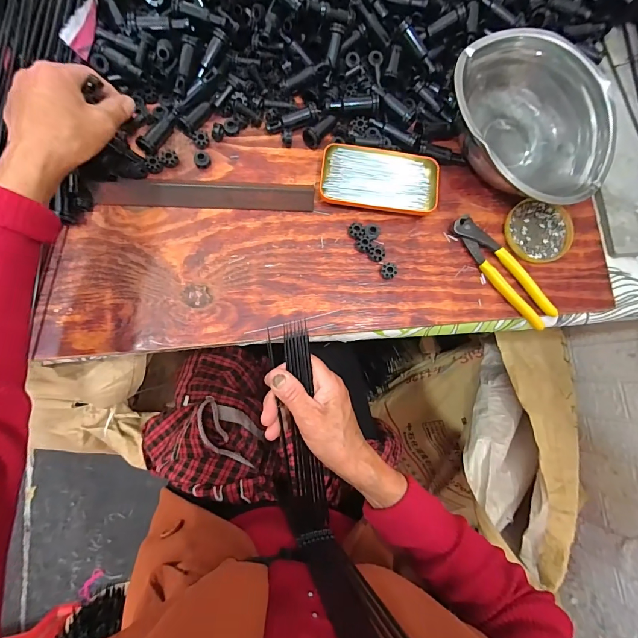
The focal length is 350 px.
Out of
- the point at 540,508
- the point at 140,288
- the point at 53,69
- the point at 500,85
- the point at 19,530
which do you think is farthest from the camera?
the point at 19,530

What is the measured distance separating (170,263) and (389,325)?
10.53 inches

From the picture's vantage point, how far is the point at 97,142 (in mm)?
322

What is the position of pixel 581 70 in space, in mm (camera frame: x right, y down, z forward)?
(312, -295, 413)

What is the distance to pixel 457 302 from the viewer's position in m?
0.43

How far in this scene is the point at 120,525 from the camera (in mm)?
1061

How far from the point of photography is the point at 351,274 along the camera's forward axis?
1.382 feet

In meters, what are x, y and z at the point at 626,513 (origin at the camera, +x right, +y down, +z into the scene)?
(0.610, 0.385, 0.688)

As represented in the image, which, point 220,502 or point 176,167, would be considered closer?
point 176,167

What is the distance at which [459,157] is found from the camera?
441 mm

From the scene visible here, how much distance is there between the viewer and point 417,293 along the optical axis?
424mm

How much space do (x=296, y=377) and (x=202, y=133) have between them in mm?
320

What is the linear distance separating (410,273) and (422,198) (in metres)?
0.10

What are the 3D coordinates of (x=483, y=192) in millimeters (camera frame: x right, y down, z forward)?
(216, -166, 456)

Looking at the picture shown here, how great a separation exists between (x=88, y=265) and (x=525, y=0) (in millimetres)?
660

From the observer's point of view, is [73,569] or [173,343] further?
[73,569]

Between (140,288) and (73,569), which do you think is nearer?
(140,288)

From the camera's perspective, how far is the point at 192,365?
0.61 m

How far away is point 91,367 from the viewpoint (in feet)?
2.19

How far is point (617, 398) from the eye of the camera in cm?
69.1

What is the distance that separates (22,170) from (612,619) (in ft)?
4.05

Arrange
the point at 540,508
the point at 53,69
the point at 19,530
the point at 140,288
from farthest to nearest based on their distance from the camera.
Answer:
the point at 19,530
the point at 540,508
the point at 140,288
the point at 53,69

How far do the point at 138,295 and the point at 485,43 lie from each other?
502mm
